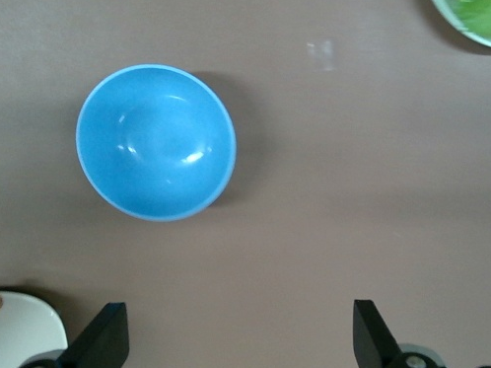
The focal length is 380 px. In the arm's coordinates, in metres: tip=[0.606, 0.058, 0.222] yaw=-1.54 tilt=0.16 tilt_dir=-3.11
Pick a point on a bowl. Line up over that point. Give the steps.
Bowl: pixel (157, 145)
Where the gripper would land: (255, 171)
Offset right in the image ~ -0.095 m
Offset up in the image ~ 0.030 m
Image right, in the arm's axes = (cos(yaw), sin(yaw)) = (cos(-1.54), sin(-1.54)) = (0.031, -1.000)
Image up, in the arm's axes = (-sin(yaw), cos(yaw)) = (1.000, 0.031)
Move = offset right * image right + offset up * image up = -0.095 * (0.031, -1.000) + 0.030 * (1.000, 0.031) = (0.027, 0.096) m
Goal = tip + move = (0.606, 0.058) + (0.027, 0.096) = (0.633, 0.154) m
Length of the move = sqrt(0.027**2 + 0.096**2) = 0.100 m
Lined up before the move (within 0.02 m)? 0.100 >= 0.02, so no
